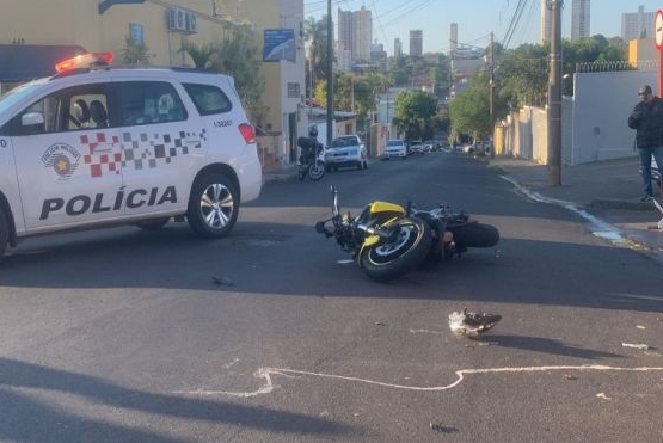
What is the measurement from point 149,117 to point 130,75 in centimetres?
52

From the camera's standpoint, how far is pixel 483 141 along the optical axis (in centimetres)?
7872

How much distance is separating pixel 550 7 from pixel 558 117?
8.42 feet

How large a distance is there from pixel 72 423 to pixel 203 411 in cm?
71

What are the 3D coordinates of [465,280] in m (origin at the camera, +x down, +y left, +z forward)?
(0.55, -1.25, 8.39)

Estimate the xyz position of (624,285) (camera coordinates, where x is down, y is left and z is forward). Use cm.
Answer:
(59, -267, 822)

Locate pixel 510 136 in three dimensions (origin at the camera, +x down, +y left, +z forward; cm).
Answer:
(-579, -1223, 6128)

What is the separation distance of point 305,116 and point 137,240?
149 feet

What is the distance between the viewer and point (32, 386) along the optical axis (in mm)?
5364

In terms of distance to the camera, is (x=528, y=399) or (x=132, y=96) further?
(x=132, y=96)

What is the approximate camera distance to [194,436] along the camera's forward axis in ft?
15.1

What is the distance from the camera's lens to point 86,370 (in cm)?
566

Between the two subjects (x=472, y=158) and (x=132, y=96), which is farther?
(x=472, y=158)

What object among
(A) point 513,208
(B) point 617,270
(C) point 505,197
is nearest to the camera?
(B) point 617,270

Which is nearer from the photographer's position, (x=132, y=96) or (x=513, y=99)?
(x=132, y=96)

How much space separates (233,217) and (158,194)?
119cm

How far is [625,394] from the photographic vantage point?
17.3 ft

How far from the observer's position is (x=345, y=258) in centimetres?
957

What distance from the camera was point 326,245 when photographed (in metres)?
10.5

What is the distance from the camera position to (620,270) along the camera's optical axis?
29.4ft

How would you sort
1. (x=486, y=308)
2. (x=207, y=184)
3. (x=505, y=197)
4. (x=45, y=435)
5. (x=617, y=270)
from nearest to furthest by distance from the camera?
1. (x=45, y=435)
2. (x=486, y=308)
3. (x=617, y=270)
4. (x=207, y=184)
5. (x=505, y=197)

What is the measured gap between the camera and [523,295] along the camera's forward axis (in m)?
7.76

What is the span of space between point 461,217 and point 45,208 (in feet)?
14.1
